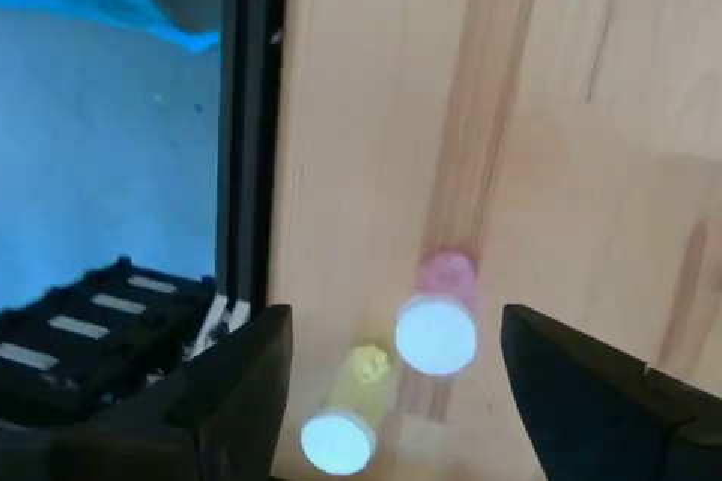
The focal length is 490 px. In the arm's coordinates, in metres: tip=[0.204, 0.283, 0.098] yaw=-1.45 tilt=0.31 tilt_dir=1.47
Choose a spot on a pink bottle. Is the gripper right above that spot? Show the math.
Pink bottle: at (438, 325)
Spot straight below the gripper: (462, 214)
Offset right in the image ≈ 0.001 m
Offset up in the image ≈ -0.019 m
Image right, in the arm's axes = (cos(yaw), sin(yaw)) = (cos(-1.45), sin(-1.45)) = (0.121, -0.993)
Image up, in the arm's axes = (-sin(yaw), cos(yaw)) = (0.993, 0.121)
Move = offset right · image right + offset up · image up = 0.001 · (0.121, -0.993) + (-0.019) · (0.993, 0.121) = (-0.019, -0.003) m
New position = tip + move = (0.204, 0.283) + (-0.019, -0.003) = (0.185, 0.280) m
Length of the move = √((-0.019)² + (-0.003)²) = 0.019 m
Lined up (within 0.02 m)? 0.019 < 0.02, so yes
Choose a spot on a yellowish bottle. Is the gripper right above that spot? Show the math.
Yellowish bottle: at (340, 424)
Spot straight below the gripper: (462, 214)
Offset right in the image ≈ -0.031 m
Offset up in the image ≈ -0.061 m
Image right, in the arm's axes = (cos(yaw), sin(yaw)) = (cos(-1.45), sin(-1.45)) = (0.121, -0.993)
Image up, in the arm's axes = (-sin(yaw), cos(yaw)) = (0.993, 0.121)
Move = offset right · image right + offset up · image up = -0.031 · (0.121, -0.993) + (-0.061) · (0.993, 0.121) = (-0.064, 0.023) m
New position = tip + move = (0.204, 0.283) + (-0.064, 0.023) = (0.140, 0.306) m
Length of the move = √((-0.064)² + 0.023²) = 0.068 m
Lined up (within 0.02 m)? 0.068 ≥ 0.02, so no
